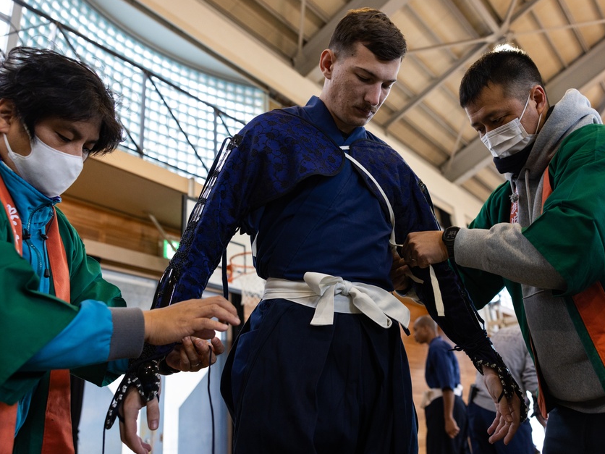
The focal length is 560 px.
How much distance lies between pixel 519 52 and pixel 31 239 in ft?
5.24

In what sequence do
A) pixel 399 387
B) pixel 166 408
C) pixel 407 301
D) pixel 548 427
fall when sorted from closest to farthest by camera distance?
pixel 399 387, pixel 548 427, pixel 166 408, pixel 407 301

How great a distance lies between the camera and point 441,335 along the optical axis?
17.6 ft

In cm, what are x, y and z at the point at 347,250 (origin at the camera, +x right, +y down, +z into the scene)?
(11, 6, 136)

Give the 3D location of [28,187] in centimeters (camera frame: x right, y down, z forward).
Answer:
(-65, -9, 135)

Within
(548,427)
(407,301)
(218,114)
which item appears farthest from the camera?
(407,301)

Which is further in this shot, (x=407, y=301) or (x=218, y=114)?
(x=407, y=301)

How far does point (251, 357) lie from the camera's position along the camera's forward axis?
1.26 metres

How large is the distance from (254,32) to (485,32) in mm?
3710

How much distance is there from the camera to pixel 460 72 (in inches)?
370

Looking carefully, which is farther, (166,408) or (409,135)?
(409,135)

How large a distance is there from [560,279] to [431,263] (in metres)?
0.32

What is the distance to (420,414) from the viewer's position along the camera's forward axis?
8707 millimetres

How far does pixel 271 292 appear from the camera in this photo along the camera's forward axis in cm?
134

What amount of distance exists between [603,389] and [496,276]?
23.0 inches

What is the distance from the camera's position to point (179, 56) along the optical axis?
724 centimetres

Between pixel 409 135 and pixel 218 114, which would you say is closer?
pixel 218 114

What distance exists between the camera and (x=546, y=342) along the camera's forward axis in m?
1.56

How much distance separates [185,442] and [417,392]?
4471mm

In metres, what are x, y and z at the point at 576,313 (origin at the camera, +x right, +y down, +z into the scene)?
(0.72, 0.23, 1.45)

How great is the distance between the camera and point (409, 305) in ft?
31.6

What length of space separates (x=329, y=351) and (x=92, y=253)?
451 cm

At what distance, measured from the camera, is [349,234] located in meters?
1.38
